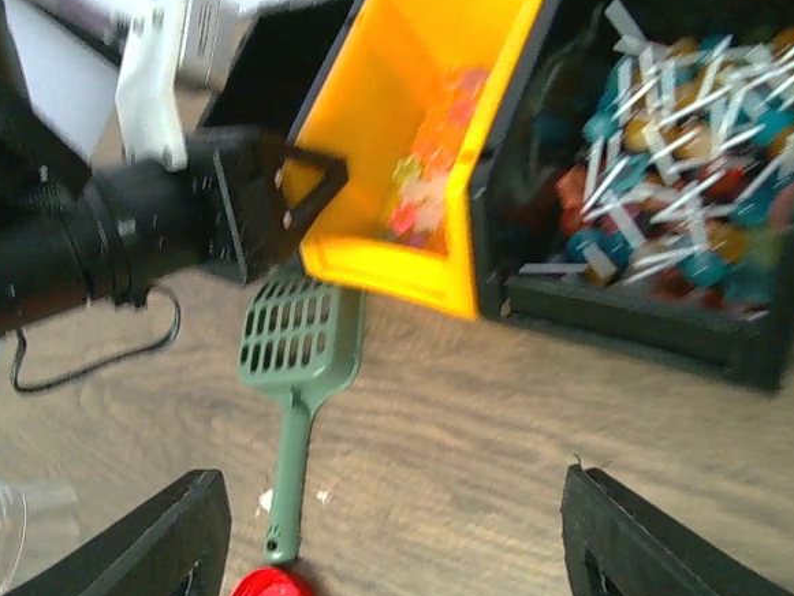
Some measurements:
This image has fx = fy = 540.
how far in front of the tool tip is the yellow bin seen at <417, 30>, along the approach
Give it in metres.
0.304
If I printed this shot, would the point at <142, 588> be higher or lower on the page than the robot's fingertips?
lower
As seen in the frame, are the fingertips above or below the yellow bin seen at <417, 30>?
below
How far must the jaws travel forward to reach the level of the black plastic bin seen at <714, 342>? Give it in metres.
0.092
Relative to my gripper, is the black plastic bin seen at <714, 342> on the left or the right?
right
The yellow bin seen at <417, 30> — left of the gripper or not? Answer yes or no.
no
